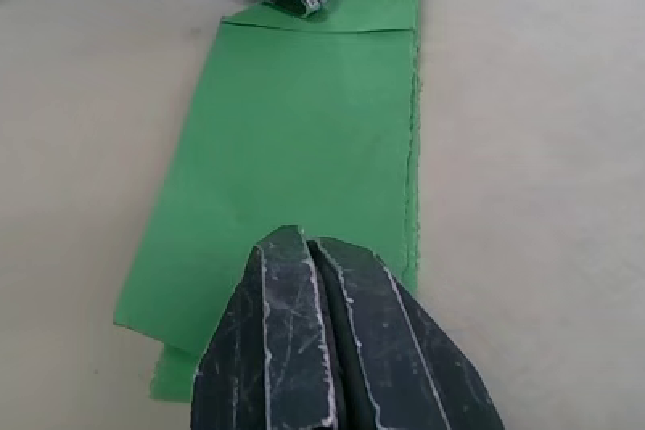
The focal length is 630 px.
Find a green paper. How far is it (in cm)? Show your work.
Location: (301, 124)
Endpoints: (191, 108), (416, 191)
Apparent span = √((416 - 191)² + (191 - 108)²) = 240 px
Physical span ≈ 4.6 cm
Distance from the camera = focal length × physical span / apparent span = 630 × 4.6 / 240 = 12.1 cm
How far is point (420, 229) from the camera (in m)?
0.105
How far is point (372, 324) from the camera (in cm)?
7.0
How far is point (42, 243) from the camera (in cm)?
11.3
